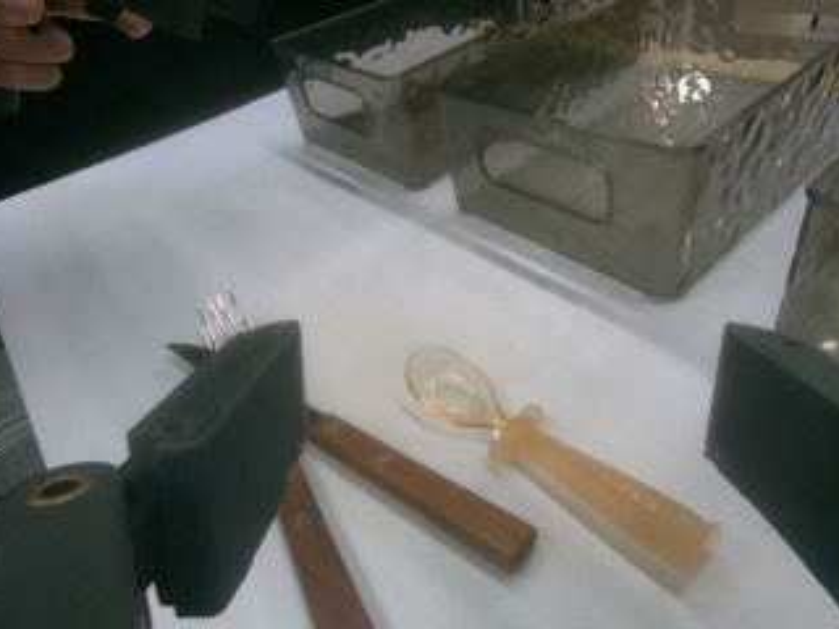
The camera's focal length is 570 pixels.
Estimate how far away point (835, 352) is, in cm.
20.3
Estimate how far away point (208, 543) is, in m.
0.065
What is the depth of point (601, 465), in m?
0.193
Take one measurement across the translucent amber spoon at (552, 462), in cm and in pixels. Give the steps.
True span ≈ 13.9 cm
Opposite edges: (407, 366), (702, 562)
Span in the image = √((702 - 407)² + (562 - 366)²) = 354 px
